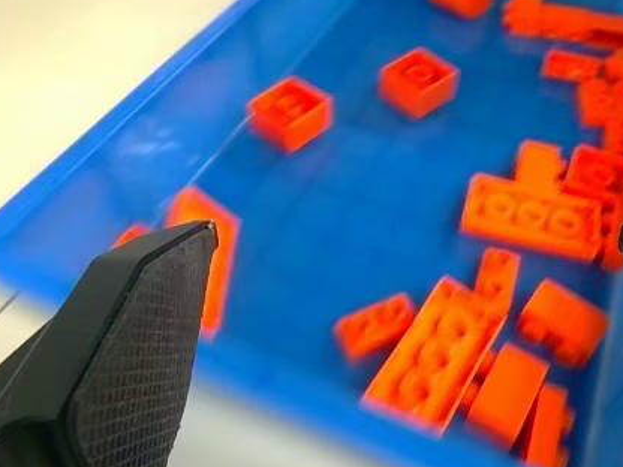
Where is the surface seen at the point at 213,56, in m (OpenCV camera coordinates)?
(-0.046, -0.084, 0.279)

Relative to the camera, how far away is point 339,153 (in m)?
0.305

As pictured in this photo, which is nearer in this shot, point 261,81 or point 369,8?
point 261,81

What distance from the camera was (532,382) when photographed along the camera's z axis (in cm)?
20.5

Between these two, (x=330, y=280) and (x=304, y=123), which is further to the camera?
(x=304, y=123)

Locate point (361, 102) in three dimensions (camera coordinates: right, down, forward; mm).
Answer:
(28, -74, 328)

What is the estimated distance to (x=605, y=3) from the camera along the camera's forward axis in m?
0.357

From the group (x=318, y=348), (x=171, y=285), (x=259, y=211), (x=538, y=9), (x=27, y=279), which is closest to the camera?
(x=171, y=285)

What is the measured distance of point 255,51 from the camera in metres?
0.309

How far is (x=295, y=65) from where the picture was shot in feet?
1.144

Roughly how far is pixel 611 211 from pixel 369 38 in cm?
18.8

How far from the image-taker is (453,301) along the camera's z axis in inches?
9.01

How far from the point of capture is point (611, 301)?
9.27 inches

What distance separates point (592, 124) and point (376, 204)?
0.428 feet

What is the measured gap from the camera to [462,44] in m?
0.360

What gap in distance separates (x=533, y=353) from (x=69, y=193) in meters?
0.188

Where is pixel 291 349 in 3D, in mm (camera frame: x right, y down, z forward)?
(-8, 46, 238)

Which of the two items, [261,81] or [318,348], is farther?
[261,81]

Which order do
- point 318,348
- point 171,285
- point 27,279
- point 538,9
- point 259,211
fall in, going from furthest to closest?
1. point 538,9
2. point 259,211
3. point 318,348
4. point 27,279
5. point 171,285

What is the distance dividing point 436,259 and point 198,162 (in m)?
0.125

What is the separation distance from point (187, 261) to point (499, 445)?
0.157 m

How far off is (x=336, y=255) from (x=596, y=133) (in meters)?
0.159

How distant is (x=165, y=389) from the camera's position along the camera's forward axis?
0.265 ft
